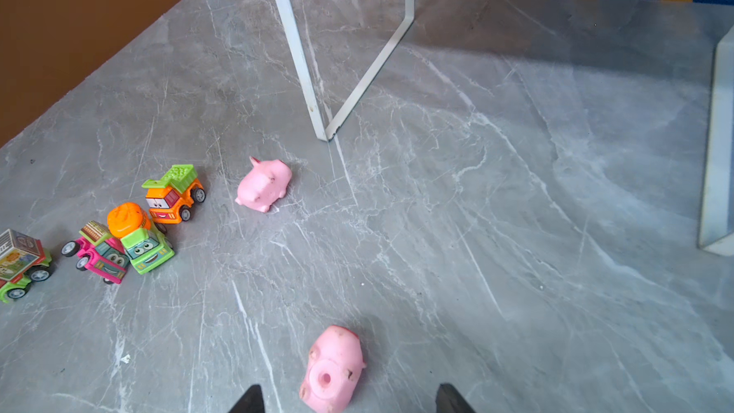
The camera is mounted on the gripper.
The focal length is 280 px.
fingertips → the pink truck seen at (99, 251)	0.242 metres.
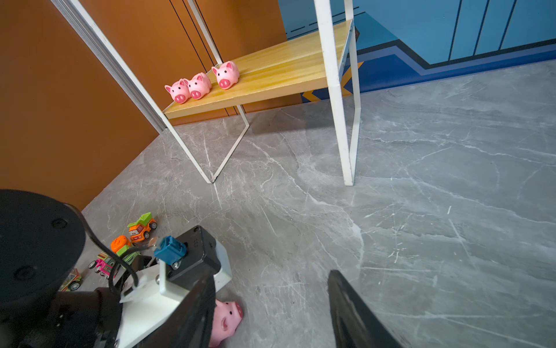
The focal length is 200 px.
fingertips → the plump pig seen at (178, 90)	0.314 metres.
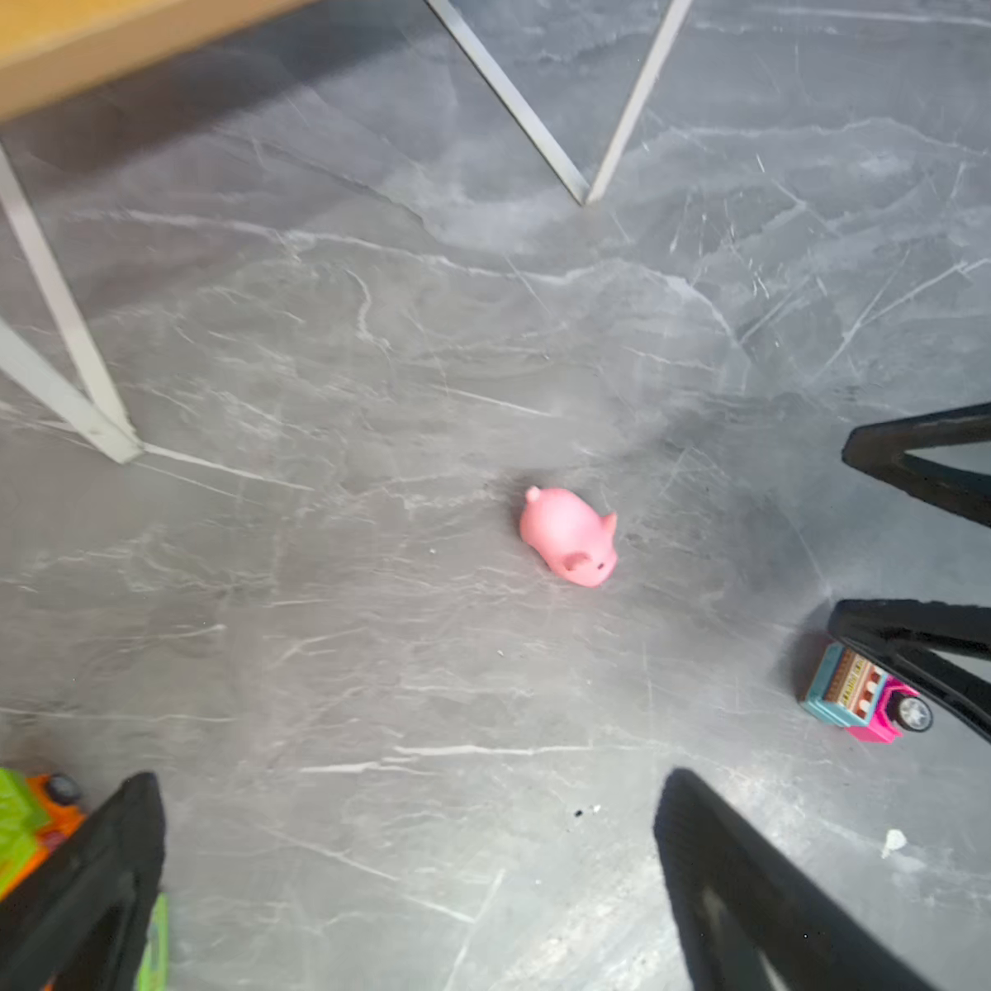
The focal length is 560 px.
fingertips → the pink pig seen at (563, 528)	0.164 metres.
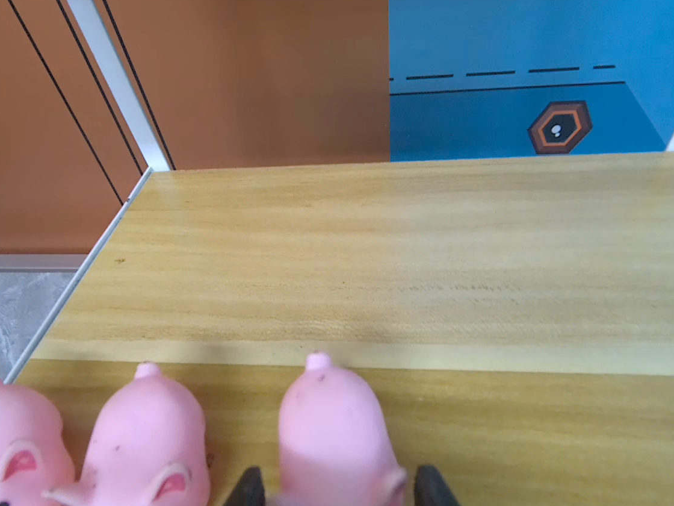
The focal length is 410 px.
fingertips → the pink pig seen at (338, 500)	0.008 metres.
